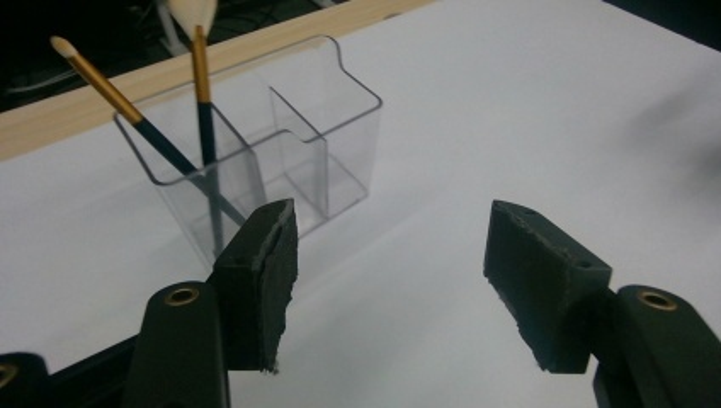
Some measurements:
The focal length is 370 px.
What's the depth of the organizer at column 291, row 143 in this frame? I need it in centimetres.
18.3 centimetres
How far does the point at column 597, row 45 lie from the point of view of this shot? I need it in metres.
0.435 metres
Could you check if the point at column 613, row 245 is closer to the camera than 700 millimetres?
yes
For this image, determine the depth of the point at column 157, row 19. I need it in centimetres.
151.2 centimetres
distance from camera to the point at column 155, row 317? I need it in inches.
2.4 inches
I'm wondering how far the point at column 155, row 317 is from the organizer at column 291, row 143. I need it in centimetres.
13.1 centimetres
